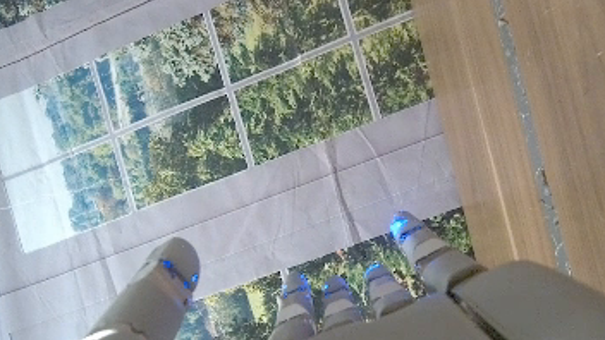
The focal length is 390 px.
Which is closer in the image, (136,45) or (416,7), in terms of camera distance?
(416,7)

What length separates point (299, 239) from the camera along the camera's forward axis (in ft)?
1.835

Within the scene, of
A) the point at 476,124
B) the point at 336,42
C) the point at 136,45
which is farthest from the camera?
the point at 136,45

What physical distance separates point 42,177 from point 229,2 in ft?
1.264

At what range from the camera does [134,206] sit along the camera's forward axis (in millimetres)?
605

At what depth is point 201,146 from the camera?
1.968 ft

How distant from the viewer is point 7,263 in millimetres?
627

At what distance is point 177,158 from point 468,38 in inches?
16.77

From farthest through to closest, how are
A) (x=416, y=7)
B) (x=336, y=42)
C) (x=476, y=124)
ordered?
(x=336, y=42), (x=416, y=7), (x=476, y=124)

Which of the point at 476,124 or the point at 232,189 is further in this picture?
the point at 232,189

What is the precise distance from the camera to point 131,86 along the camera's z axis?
0.631 meters

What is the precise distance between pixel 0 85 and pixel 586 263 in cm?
81.2

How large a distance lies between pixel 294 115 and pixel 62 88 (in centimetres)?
37.2

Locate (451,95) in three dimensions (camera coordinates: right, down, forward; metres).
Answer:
(0.179, -0.080, 0.466)

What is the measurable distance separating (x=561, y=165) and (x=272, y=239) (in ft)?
1.301

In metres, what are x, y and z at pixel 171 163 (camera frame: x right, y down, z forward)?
(-0.197, -0.004, 0.605)

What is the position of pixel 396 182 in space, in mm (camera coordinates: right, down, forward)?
(136, 19, 549)

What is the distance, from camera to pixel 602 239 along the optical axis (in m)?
0.215

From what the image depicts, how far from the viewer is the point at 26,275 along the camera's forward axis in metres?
0.620

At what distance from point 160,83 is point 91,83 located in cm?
11.3

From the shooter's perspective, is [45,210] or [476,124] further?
[45,210]

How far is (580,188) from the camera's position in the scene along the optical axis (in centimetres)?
23.0

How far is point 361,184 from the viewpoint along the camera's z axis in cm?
55.6
